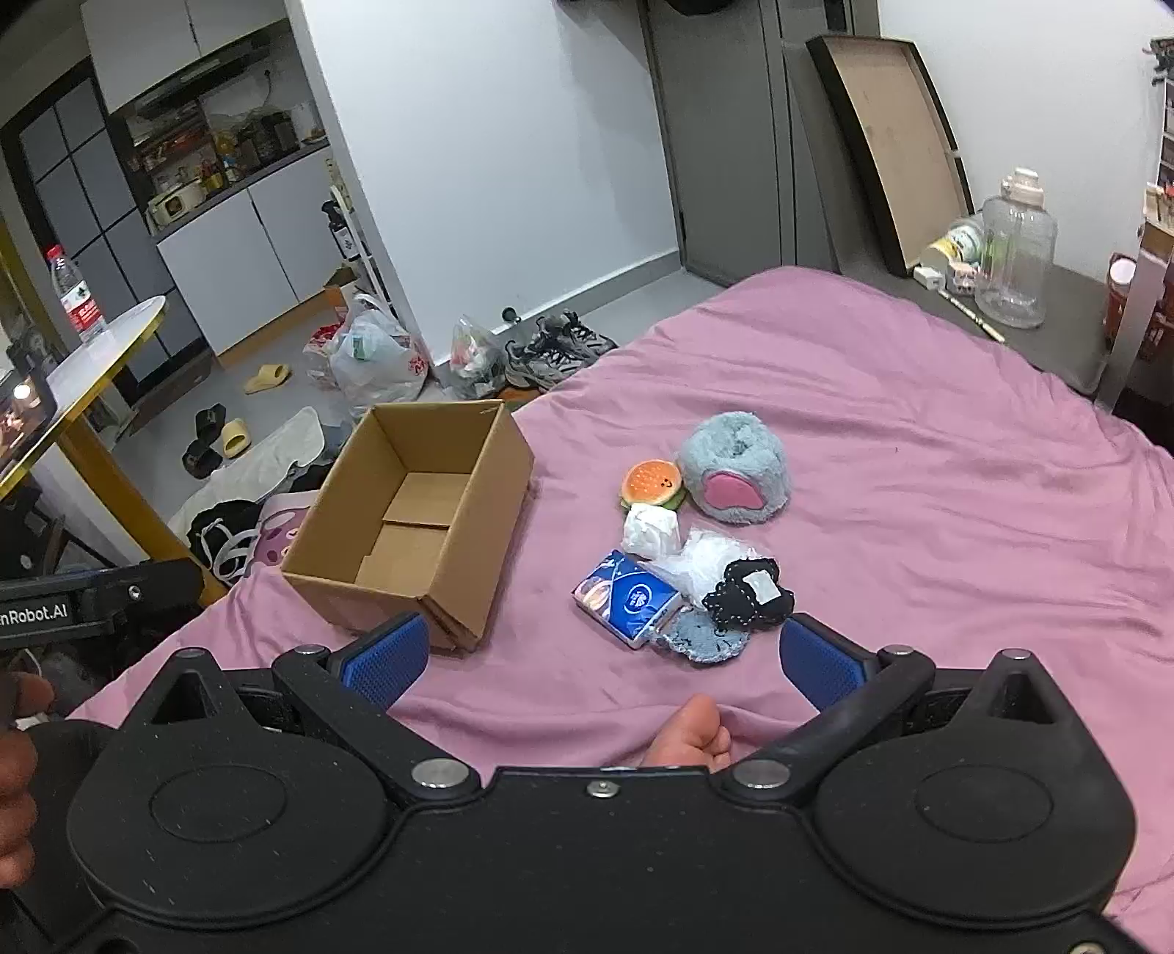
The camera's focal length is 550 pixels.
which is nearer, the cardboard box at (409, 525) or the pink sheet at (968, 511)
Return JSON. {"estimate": "pink sheet"}
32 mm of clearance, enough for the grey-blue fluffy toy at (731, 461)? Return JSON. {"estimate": false}
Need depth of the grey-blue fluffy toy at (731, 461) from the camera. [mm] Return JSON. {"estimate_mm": 391}
